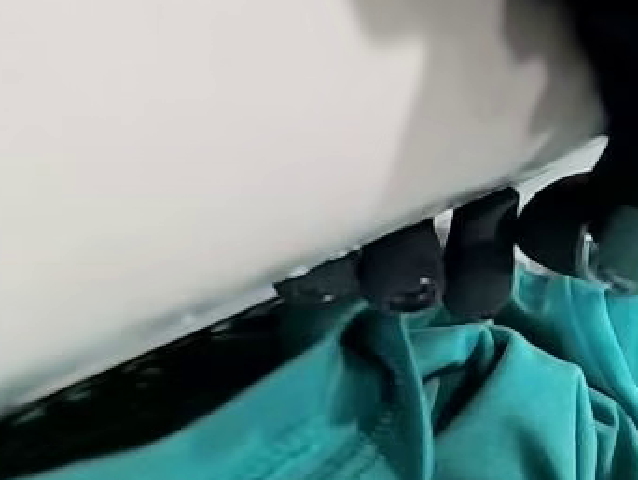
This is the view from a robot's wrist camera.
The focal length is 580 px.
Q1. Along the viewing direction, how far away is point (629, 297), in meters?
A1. around 0.178m

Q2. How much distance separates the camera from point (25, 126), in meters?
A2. around 0.052m

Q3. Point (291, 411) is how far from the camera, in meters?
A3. around 0.101m

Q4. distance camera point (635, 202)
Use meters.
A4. around 0.082m

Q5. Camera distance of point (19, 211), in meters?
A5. around 0.053m

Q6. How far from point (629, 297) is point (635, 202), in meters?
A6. around 0.111m

